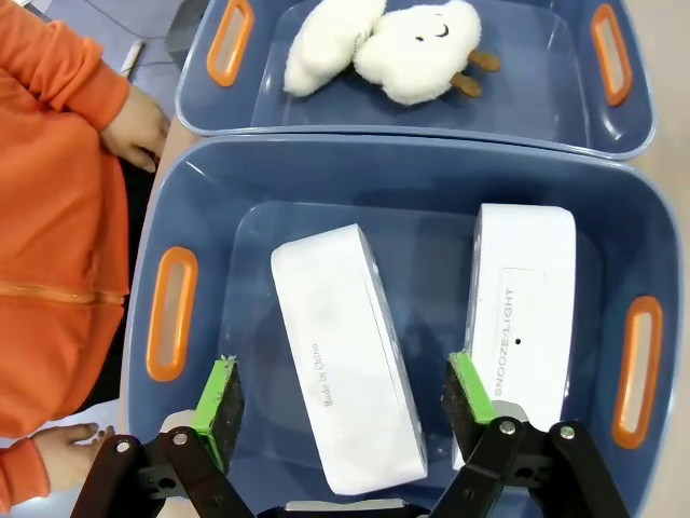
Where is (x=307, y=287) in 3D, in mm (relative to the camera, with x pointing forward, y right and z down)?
(186, -18, 11)

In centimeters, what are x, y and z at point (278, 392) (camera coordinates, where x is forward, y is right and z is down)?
(25.6, -4.5, 8.7)

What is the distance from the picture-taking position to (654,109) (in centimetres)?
14.9

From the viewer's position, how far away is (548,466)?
3.39 inches

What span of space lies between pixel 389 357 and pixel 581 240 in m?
0.161

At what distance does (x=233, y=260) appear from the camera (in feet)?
0.901

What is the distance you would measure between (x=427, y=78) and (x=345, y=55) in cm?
5.7

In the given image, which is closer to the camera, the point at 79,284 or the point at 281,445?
the point at 281,445

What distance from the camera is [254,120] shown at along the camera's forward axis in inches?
11.34

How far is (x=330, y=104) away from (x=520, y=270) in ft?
0.636

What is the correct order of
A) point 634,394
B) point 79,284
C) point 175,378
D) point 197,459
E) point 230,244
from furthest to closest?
point 79,284
point 230,244
point 175,378
point 634,394
point 197,459

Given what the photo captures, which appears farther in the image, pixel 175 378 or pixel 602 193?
pixel 175 378

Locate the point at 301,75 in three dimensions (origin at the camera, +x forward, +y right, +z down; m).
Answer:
(0.247, -0.030, -0.131)

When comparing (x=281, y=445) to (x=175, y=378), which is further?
(x=281, y=445)

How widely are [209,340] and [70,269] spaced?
0.188 metres

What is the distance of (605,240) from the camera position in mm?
212

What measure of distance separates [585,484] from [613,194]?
16.1 centimetres

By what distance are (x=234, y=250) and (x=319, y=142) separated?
0.122 metres

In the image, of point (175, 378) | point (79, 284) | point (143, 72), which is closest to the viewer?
point (175, 378)

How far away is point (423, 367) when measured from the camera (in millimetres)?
240

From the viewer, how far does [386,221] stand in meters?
0.259

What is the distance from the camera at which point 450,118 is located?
26.2 cm

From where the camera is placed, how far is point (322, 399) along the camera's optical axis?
175 millimetres
